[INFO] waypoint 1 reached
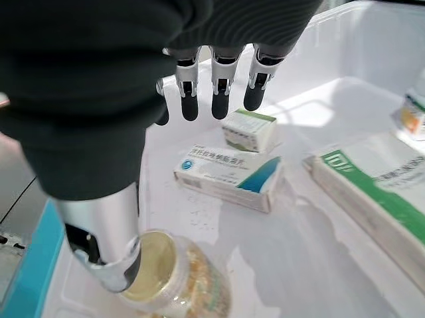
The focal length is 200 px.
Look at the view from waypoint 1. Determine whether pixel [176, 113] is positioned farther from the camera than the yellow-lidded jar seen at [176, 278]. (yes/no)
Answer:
yes
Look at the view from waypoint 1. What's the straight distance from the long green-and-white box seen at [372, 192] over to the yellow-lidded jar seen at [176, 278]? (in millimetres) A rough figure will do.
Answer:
163
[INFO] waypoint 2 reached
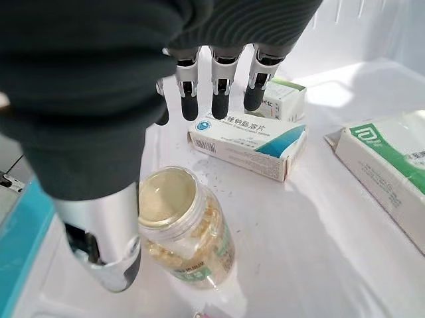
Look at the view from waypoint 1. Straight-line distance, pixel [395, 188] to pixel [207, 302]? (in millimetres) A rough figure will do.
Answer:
171
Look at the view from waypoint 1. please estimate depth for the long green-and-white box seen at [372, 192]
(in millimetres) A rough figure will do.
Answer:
165
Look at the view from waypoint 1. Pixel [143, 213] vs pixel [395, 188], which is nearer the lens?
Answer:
pixel [395, 188]
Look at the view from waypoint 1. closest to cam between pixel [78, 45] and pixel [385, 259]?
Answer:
pixel [78, 45]
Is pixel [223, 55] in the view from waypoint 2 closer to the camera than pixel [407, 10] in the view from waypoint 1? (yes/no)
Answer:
yes
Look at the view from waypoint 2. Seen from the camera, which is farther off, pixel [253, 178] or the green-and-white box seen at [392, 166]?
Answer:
pixel [253, 178]
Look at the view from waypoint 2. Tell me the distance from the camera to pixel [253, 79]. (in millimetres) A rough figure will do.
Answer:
141
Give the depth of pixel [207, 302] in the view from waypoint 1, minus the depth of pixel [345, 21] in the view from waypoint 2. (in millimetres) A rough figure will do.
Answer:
-139
